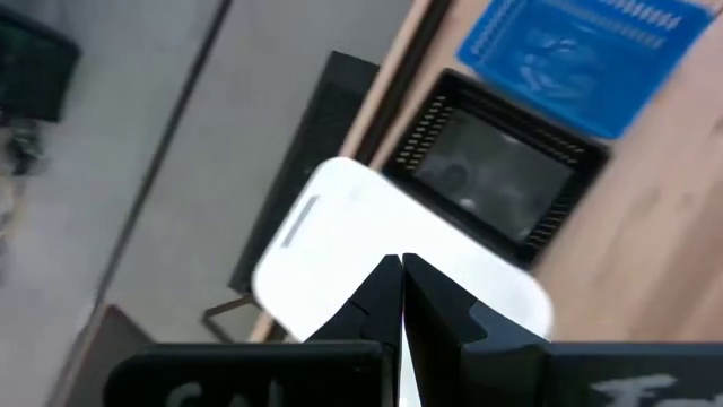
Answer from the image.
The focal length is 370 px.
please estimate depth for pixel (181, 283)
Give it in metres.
Roughly 1.67 m.

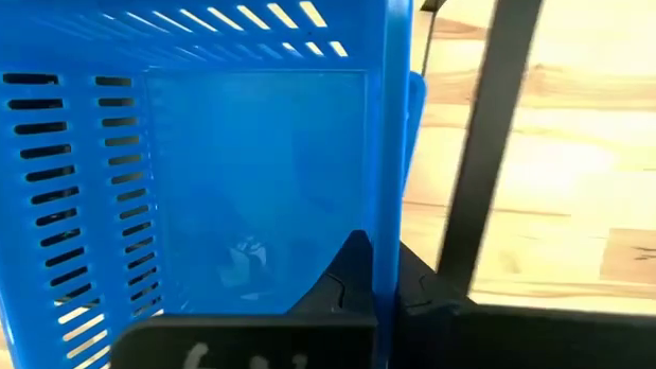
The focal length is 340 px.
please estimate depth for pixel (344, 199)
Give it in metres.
Roughly 0.19 m.

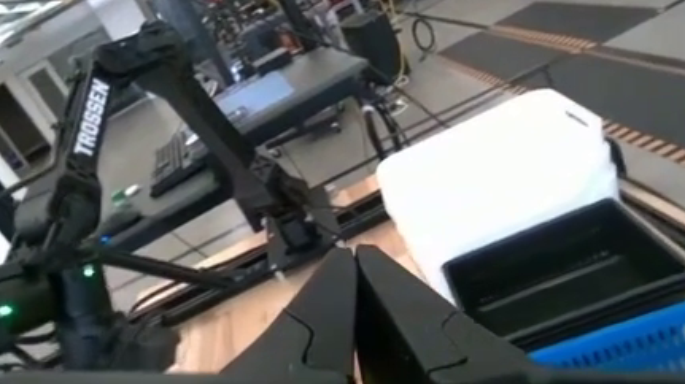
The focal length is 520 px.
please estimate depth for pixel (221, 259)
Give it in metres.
Roughly 0.95 m.

